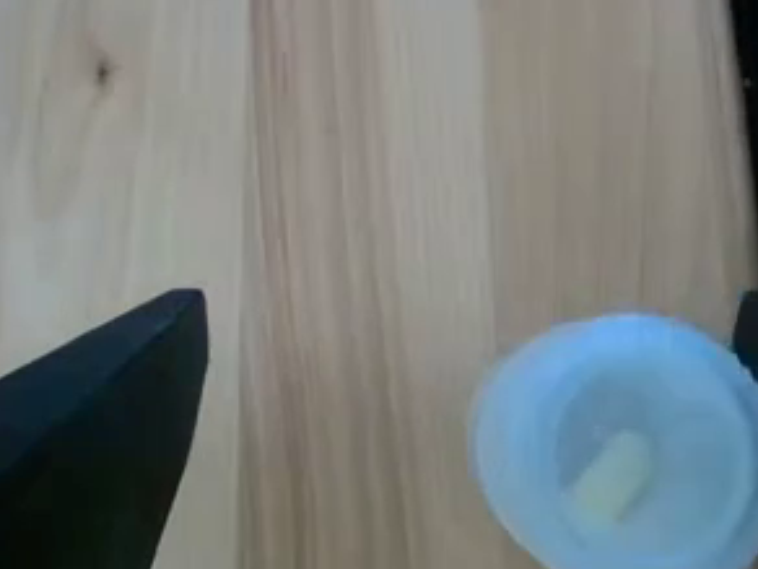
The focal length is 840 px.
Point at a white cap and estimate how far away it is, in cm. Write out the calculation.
Pixel: (624, 424)
Opposite edges: (526, 545), (745, 369)
Size in pixels = √((745 − 526)² + (545 − 369)²) = 281 px
Physical size ≈ 3.2 cm
Distance = focal length × physical size / size in pixels = 840 × 3.2 / 281 = 9.6 cm
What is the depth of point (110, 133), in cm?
17.1
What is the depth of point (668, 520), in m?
0.092
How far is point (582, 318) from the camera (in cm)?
15.9
